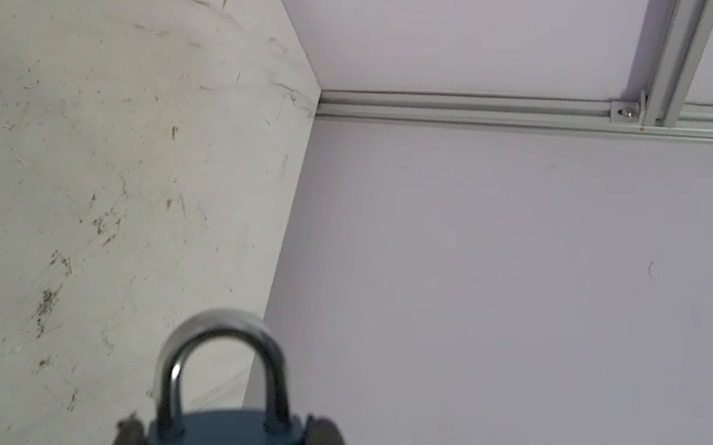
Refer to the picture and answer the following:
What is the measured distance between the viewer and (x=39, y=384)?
13.96 inches

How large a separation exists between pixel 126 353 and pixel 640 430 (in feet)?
1.61

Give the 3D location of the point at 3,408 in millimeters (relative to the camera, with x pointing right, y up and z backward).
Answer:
(-209, -103, -329)

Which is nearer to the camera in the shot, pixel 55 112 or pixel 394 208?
pixel 55 112

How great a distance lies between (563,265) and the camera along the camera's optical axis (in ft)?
2.37

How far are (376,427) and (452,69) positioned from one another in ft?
1.31

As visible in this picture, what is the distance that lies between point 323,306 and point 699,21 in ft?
1.54

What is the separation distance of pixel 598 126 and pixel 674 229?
0.411 ft

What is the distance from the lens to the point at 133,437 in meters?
0.08

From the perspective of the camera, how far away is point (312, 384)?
0.73m

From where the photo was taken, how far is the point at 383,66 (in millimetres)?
761

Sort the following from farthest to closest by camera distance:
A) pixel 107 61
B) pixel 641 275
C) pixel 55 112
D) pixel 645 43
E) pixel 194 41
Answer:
pixel 641 275
pixel 645 43
pixel 194 41
pixel 107 61
pixel 55 112

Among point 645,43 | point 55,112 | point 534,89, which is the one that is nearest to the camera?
point 55,112

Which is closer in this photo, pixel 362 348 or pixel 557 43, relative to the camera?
pixel 557 43

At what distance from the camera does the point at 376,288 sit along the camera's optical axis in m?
0.75

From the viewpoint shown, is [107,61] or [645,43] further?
[645,43]

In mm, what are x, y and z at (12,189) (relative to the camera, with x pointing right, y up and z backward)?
(-199, 16, -308)

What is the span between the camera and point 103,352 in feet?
1.36

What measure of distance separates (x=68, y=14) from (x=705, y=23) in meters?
0.54

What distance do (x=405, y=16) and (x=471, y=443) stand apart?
1.406 feet

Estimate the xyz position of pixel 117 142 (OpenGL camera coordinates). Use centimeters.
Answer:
(-17.2, 5.2, -39.3)

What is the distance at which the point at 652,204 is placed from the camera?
0.72 m

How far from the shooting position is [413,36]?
69.4cm
